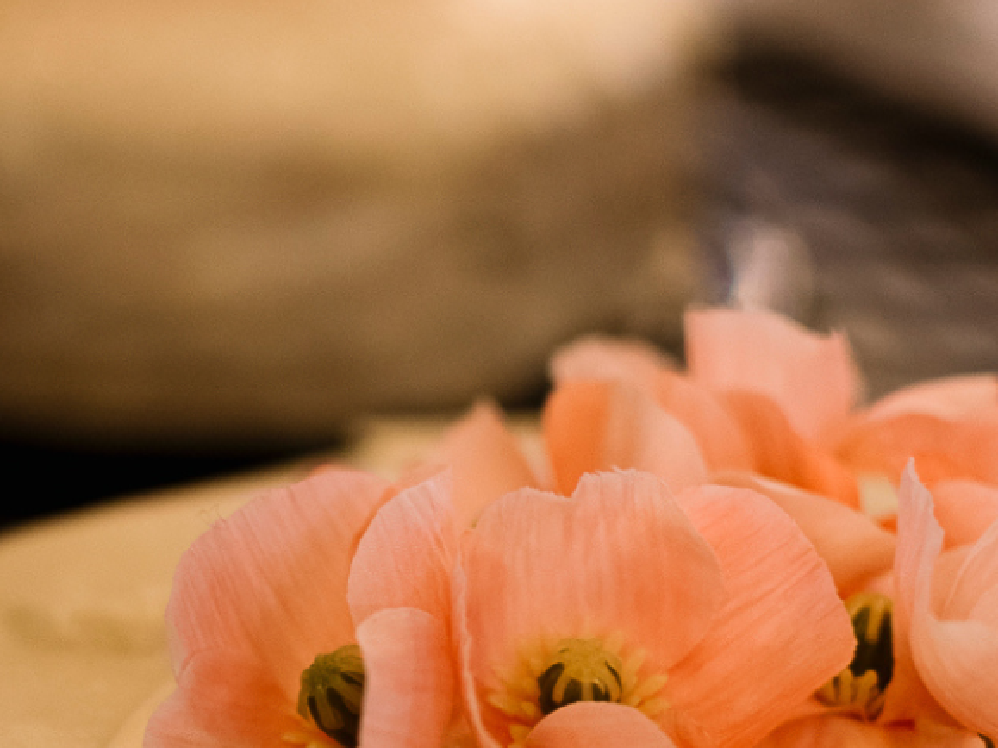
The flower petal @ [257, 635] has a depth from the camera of 35.8 centimeters.
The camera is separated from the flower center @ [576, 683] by 35.3 centimeters.
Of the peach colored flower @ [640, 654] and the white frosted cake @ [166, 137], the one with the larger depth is the white frosted cake.
